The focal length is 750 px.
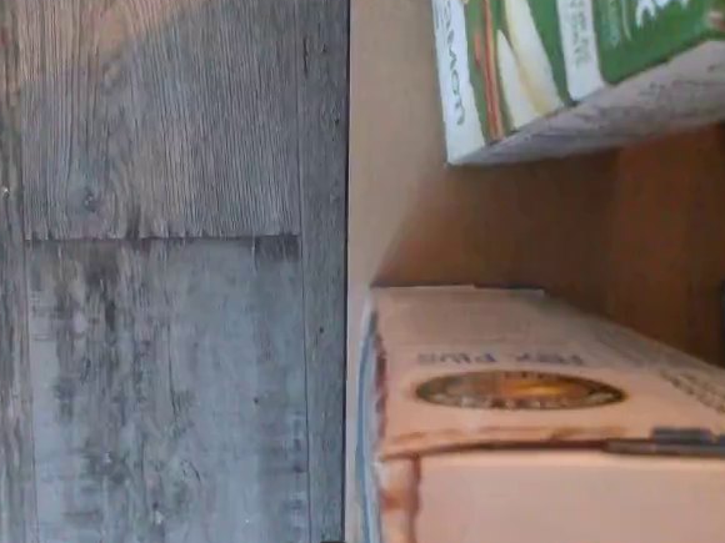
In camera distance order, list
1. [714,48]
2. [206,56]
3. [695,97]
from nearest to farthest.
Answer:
1. [714,48]
2. [695,97]
3. [206,56]

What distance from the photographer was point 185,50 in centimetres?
36.0

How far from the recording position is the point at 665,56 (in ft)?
0.310

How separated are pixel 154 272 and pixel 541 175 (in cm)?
19.1

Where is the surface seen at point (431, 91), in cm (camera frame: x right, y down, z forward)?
(2.6, -6.7, 28.0)

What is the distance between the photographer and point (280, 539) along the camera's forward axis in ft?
1.224

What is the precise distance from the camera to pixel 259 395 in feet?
1.210

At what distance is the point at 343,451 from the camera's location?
1.215 feet

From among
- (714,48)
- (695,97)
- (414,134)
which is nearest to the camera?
(714,48)

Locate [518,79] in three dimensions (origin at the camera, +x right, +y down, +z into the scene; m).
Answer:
(0.033, -0.041, 0.161)

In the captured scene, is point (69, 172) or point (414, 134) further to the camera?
point (69, 172)

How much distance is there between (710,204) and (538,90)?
166 millimetres

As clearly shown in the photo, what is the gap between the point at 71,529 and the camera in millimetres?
373

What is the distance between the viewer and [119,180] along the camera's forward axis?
0.364m

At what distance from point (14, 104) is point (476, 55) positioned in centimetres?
25.7

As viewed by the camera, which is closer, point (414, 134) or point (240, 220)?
point (414, 134)

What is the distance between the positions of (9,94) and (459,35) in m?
0.244

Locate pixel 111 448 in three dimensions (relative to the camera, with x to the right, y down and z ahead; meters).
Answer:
(-0.122, 0.087, 0.371)

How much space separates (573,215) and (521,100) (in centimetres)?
13.0

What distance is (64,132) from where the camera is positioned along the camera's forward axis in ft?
1.190

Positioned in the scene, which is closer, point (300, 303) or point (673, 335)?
point (673, 335)

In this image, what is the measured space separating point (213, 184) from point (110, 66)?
0.073m

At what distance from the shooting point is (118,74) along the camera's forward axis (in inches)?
14.22
